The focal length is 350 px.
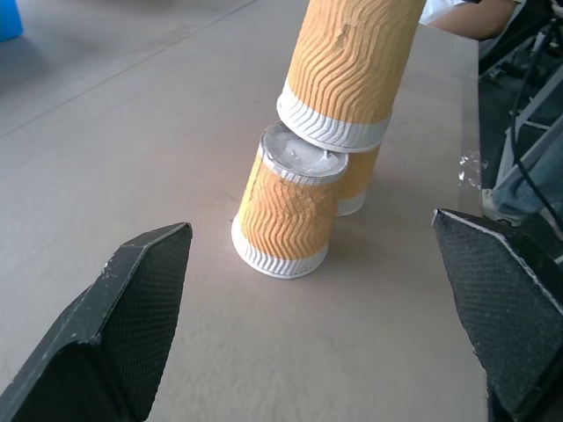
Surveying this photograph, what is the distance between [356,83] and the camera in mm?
176

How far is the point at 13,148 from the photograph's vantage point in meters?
0.255

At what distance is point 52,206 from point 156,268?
0.634ft

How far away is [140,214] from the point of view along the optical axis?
235 mm

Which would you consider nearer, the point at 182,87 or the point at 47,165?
the point at 47,165

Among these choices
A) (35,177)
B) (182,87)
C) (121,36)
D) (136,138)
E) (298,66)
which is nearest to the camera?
(298,66)

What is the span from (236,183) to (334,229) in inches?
3.31

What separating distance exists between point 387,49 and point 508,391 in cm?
15.2

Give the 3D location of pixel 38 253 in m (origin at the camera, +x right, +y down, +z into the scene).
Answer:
(-0.143, 0.025, 0.201)

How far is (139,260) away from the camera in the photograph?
0.071 m

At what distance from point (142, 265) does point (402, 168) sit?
0.988ft

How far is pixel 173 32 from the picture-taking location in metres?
0.438

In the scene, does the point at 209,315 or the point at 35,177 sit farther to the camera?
the point at 35,177

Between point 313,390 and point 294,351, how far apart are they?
2.2 cm

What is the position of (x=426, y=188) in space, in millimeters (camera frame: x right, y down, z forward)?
(130, -21, 318)

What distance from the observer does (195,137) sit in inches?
12.01

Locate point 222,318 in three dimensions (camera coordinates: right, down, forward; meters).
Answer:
(-0.035, 0.061, 0.196)

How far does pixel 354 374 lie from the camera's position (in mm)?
189

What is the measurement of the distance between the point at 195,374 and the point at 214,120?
228mm

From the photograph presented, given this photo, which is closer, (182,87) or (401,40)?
(401,40)

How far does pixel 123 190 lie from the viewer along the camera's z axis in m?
0.247

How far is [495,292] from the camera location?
73 mm

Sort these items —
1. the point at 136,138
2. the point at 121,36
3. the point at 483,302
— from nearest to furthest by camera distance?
the point at 483,302 → the point at 136,138 → the point at 121,36
